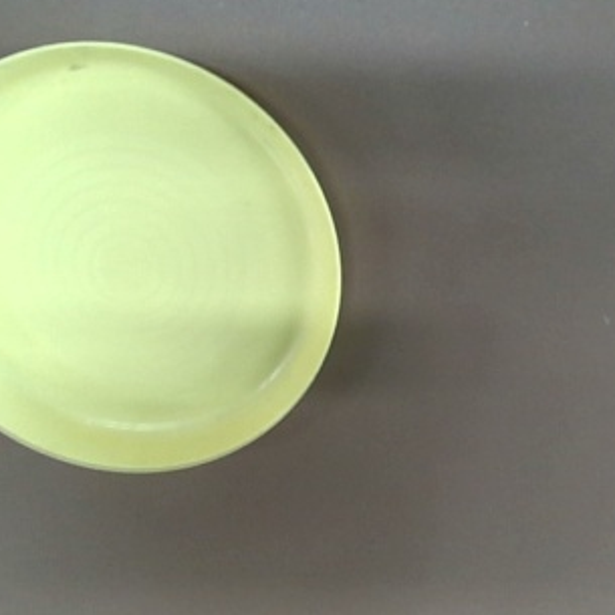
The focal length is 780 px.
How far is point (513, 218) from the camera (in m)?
0.333
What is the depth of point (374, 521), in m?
0.397
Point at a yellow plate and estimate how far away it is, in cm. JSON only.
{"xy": [111, 257], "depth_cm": 33.6}
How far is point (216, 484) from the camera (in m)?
0.388
